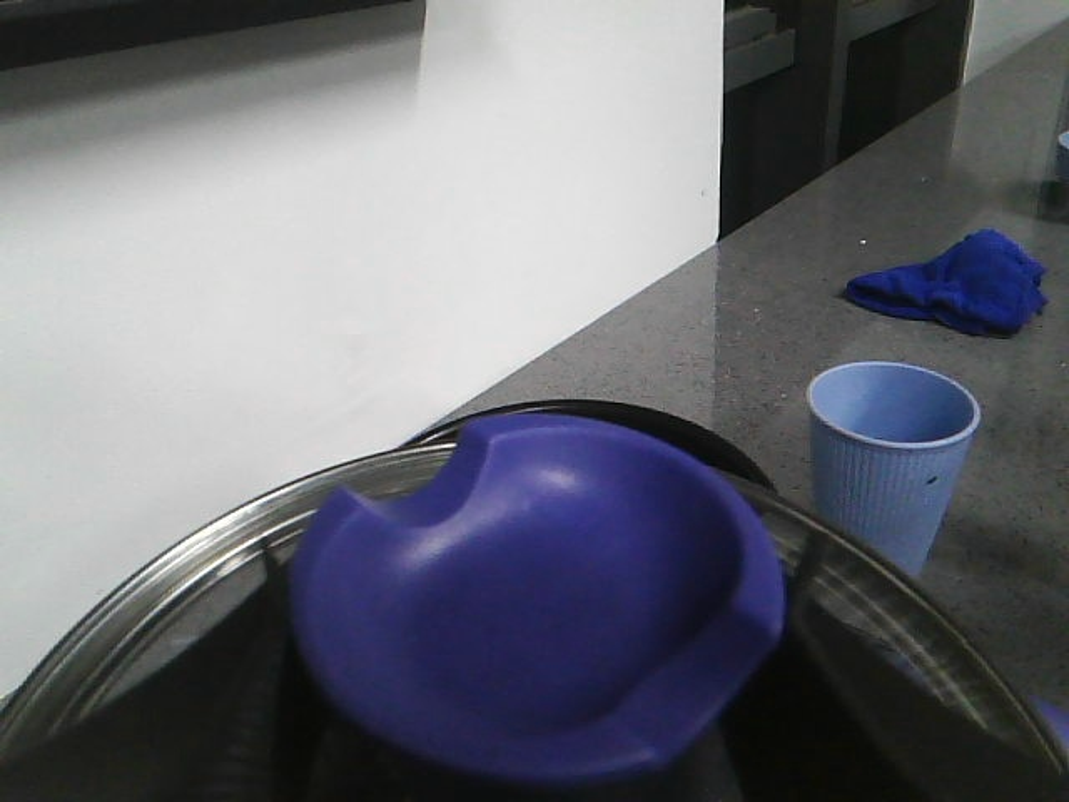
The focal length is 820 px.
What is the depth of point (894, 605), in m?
0.157
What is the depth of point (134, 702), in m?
0.069
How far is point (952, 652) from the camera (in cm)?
14.9
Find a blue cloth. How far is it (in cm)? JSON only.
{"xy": [977, 288], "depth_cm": 71.0}
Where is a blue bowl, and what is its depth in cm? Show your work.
Pixel: (543, 619)
Edge pixels: (293, 599), (782, 599)
Span in pixels = 782 - 293 = 489 px
Real span: about 5.1 cm
Distance = focal length * real span / span in pixels = 820 * 5.1 / 489 = 8.6 cm
